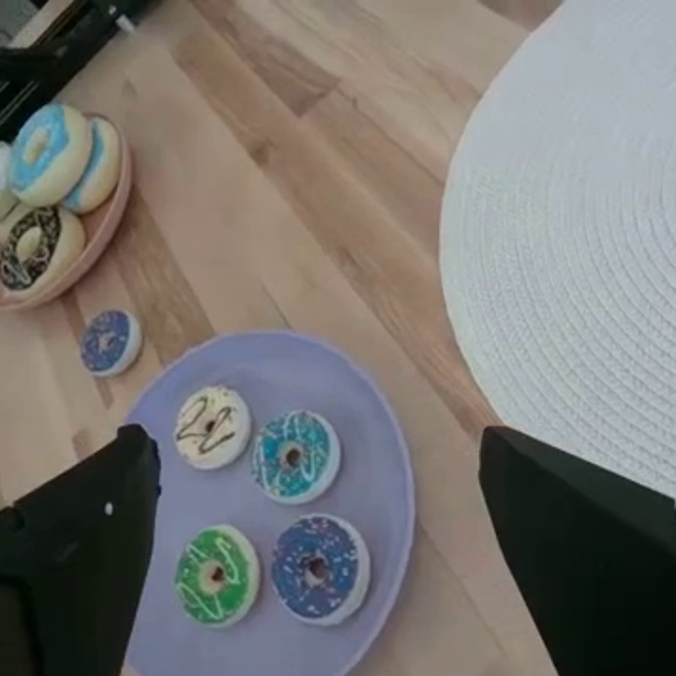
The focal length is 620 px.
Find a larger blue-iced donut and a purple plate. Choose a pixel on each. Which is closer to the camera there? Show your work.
Larger blue-iced donut: at (53, 144), depth ≈ 47.0 cm
Purple plate: at (284, 368), depth ≈ 35.2 cm
Depths: 35.2 < 47.0
Closer to the camera: purple plate
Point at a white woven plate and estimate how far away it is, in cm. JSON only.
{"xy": [654, 205], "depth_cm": 28.8}
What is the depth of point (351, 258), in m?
0.368
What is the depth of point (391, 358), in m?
0.330
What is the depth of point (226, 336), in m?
0.367
